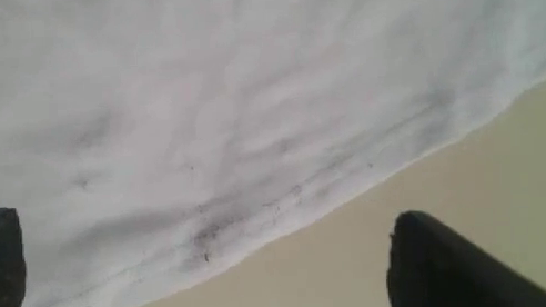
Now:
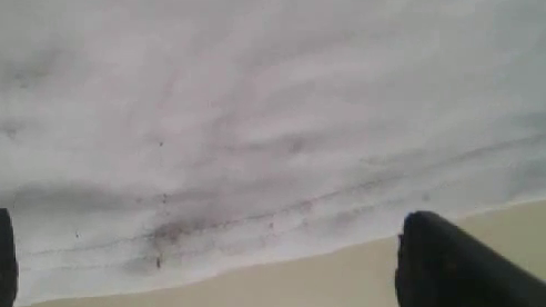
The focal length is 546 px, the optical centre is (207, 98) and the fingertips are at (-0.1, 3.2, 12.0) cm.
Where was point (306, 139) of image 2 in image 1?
[289, 141]
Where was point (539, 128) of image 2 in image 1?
[428, 102]
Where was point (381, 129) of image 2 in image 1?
[334, 124]
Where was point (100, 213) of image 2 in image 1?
[158, 231]
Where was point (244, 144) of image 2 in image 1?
[249, 154]
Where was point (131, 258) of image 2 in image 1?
[185, 259]
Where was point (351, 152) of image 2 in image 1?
[319, 144]
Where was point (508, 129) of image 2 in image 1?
[410, 107]
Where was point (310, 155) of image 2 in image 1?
[293, 152]
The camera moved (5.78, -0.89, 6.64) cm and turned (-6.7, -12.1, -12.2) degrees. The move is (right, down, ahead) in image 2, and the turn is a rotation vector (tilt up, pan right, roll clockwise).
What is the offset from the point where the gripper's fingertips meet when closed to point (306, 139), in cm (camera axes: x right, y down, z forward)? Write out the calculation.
Same point in image 1: (289, 141)
Lens distortion: small
With the camera's turn undone = (289, 141) rotated by (6.7, 12.1, 12.2) degrees = (406, 108)
Disparity in x = 406 - 306 = 100 px
Pixels from centre = 406 - 207 = 199 px
Depth = (focal length * move right - pixels from centre * move ahead) / disparity = (546 * 5.78 - 199 * 6.64) / 100 = (3155.88 - 1321.36) / 100 = 1834.52 / 100 = 18.3 cm
Right of the camera = (x - centre x) * depth / focal length = (306 - 207) * 18.3 / 546 = 3.3 cm
Down from the camera = (y - centre y) * depth / focal length = (139 - 98) * 18.3 / 546 = 1.4 cm
From the fingertips = (right, down, depth) - fingertips = (3.3, 1.4, 18.3) - (-0.1, 3.2, 12.0) = (3.4, -1.8, 6.3) cm
If I closed now, would that point be between the fingertips? no
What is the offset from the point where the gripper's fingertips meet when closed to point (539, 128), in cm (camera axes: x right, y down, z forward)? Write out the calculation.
Same point in image 1: (428, 102)
Lens distortion: small
With the camera's turn undone = (428, 102) rotated by (6.7, 12.1, 12.2) degrees = (577, 101)
Disparity in x = 577 - 539 = 38 px
Pixels from centre = 577 - 207 = 370 px
Depth = (focal length * move right - pixels from centre * move ahead) / disparity = (546 * 5.78 - 370 * 6.64) / 38 = (3155.88 - 2456.8) / 38 = 699.08 / 38 = 18.4 cm
Right of the camera = (x - centre x) * depth / focal length = (539 - 207) * 18.4 / 546 = 11.2 cm
Down from the camera = (y - centre y) * depth / focal length = (128 - 98) * 18.4 / 546 = 1.0 cm
From the fingertips = (right, down, depth) - fingertips = (11.2, 1.0, 18.4) - (-0.1, 3.2, 12.0) = (11.3, -2.2, 6.4) cm
If I closed now, would that point be between the fingertips? no
